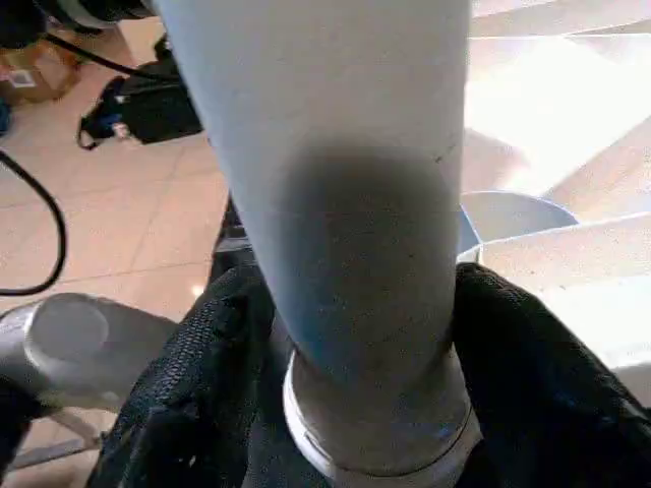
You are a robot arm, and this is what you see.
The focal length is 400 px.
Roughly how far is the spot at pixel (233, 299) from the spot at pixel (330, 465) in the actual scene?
They're about 68 mm apart.
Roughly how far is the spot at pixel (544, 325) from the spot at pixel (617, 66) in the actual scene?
They're about 307 mm apart.
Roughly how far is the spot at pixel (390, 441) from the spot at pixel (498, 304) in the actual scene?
They're about 51 mm apart.
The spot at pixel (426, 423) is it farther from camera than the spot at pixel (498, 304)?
Yes.
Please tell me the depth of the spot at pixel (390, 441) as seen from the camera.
Approximately 107 mm.
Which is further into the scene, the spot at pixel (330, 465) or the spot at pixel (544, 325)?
The more distant is the spot at pixel (330, 465).
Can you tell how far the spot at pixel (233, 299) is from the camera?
Maybe 83 mm.
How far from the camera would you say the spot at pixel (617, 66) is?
Around 286 mm.
